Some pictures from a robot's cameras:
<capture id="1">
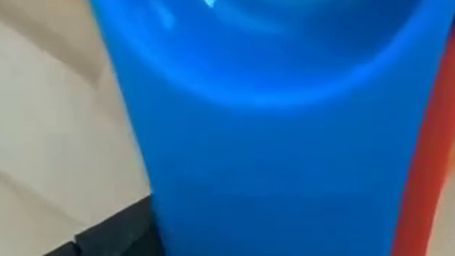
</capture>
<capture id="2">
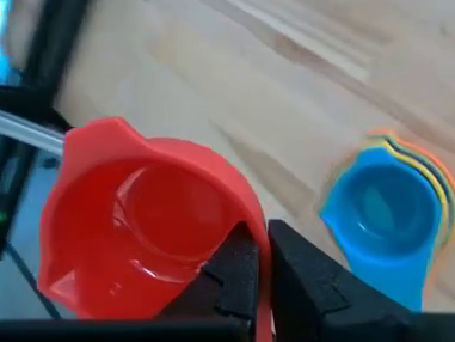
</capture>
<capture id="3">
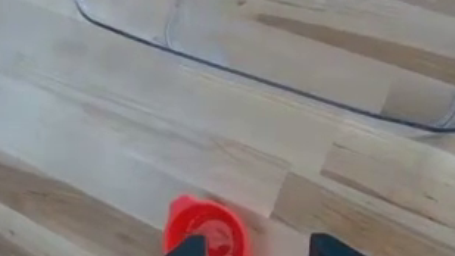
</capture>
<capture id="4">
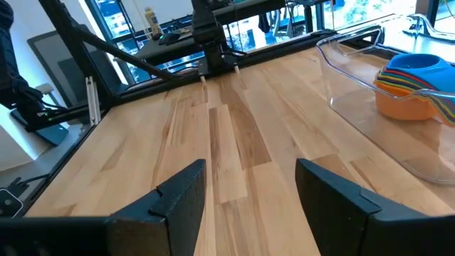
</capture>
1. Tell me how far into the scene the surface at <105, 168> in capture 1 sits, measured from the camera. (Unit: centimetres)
17.1
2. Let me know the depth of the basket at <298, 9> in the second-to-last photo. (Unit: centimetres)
36.7
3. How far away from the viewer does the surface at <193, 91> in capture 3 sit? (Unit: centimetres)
38.3
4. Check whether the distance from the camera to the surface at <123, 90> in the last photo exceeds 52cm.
Yes.
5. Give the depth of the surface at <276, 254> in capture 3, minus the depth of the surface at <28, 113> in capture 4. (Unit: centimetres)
-36.7
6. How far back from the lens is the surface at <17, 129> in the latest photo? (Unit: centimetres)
244.0
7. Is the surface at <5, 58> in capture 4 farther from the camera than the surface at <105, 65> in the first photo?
Yes.
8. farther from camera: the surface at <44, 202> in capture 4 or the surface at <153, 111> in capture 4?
surface at <153, 111> in capture 4
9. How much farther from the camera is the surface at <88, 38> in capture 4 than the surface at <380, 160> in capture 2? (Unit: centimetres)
39.4
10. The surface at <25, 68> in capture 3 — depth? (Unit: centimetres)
43.6
